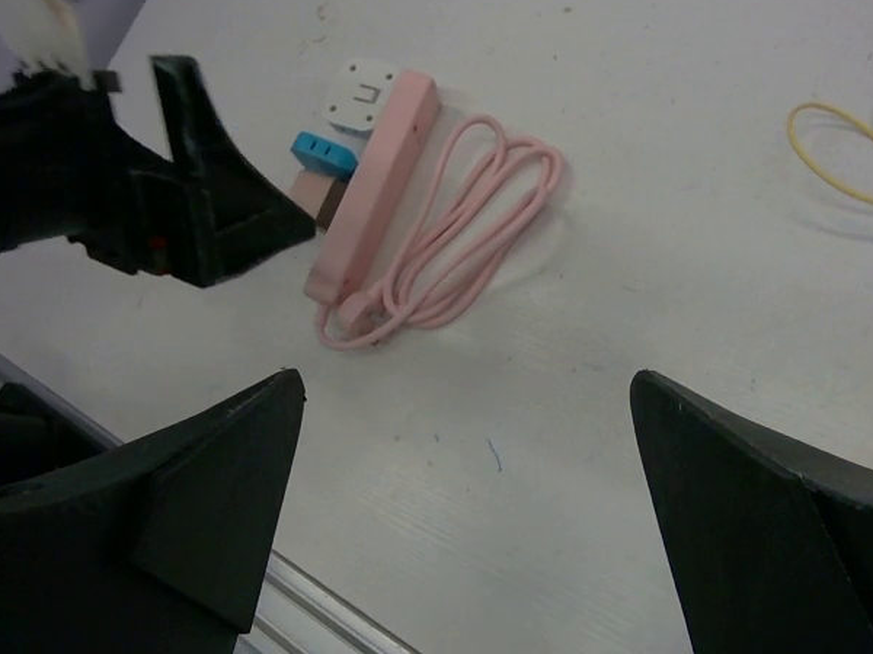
Comparing the blue plug at column 322, row 156 with the white plug at column 361, row 87, the object farther away from the gripper's fingertips is the white plug.
The correct sideways move for the gripper to avoid the pink socket strip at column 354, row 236 is to the right.
the on-screen vertical direction for getting the white plug at column 361, row 87 to the pink socket strip is down
